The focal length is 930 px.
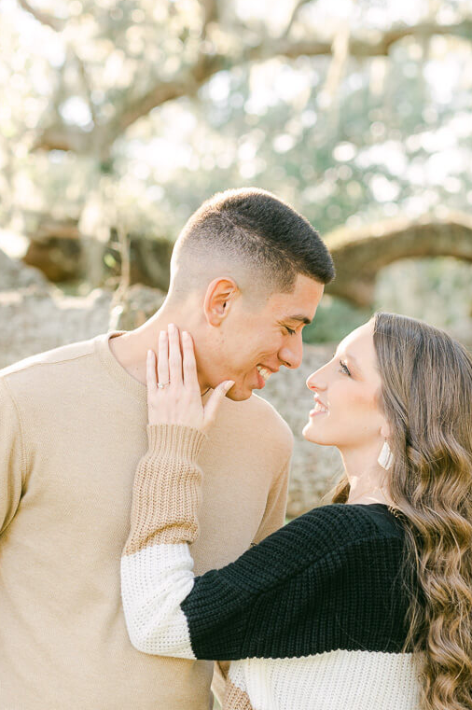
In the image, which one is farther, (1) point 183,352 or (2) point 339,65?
(2) point 339,65

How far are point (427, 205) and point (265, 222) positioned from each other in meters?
17.2

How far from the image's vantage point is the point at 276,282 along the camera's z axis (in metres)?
2.21

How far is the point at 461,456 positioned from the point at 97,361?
0.84m

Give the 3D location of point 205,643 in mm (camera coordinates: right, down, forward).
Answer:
(-62, 588, 1862)

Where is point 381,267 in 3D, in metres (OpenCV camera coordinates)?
(1.21, -0.73, 7.87)

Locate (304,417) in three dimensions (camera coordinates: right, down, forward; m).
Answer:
(0.29, 0.27, 3.99)

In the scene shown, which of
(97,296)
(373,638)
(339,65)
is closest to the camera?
(373,638)

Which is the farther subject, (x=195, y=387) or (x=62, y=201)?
(x=62, y=201)

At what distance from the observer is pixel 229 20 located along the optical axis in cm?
891

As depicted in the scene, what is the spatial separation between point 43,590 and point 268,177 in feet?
50.4

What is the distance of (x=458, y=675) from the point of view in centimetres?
188

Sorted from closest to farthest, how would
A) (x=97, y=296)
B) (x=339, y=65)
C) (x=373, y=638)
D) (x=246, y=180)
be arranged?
(x=373, y=638), (x=97, y=296), (x=339, y=65), (x=246, y=180)

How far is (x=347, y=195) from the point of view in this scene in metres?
17.2

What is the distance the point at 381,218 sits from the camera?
57.2 ft

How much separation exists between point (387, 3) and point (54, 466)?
8.77 metres

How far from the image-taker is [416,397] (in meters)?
2.07

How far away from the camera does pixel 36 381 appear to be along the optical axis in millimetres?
2003

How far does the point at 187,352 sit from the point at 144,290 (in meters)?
1.95

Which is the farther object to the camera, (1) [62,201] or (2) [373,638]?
(1) [62,201]

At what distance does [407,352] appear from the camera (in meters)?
2.12

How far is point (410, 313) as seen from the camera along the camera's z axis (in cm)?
1247

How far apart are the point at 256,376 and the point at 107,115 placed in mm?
7081
